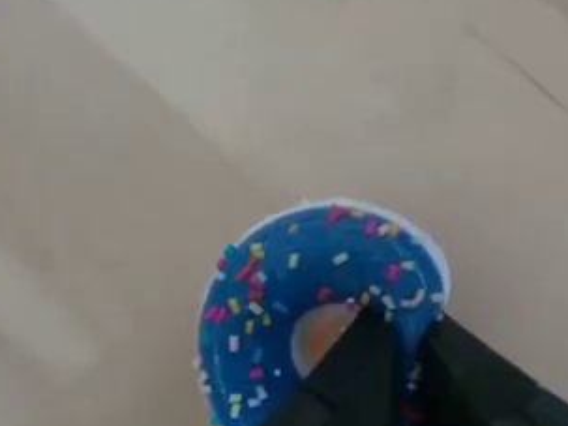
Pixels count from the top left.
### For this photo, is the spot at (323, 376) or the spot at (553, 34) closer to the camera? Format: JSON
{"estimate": "spot at (323, 376)"}

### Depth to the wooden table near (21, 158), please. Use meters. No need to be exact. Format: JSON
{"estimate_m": 0.14}

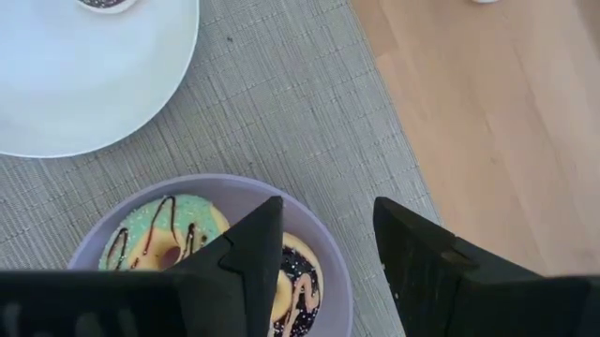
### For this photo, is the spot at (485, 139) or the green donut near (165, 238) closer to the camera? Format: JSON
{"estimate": "green donut near (165, 238)"}

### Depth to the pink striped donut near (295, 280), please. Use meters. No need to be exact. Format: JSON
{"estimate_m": 0.20}

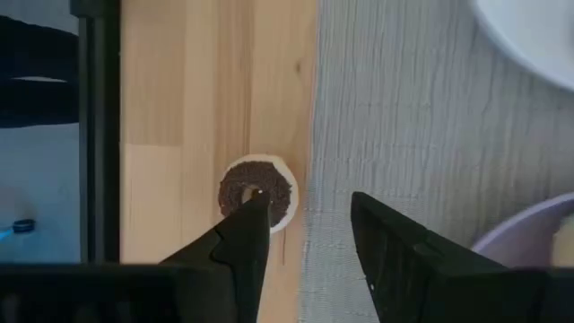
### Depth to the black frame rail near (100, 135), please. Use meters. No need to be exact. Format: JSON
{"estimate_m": 0.19}

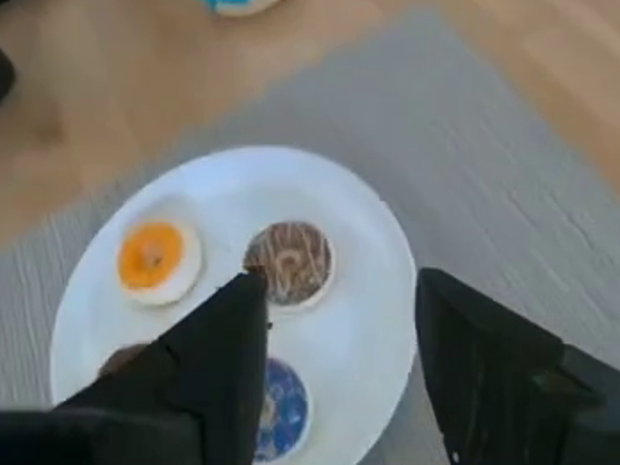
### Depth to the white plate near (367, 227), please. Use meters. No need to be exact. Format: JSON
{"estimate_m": 0.30}

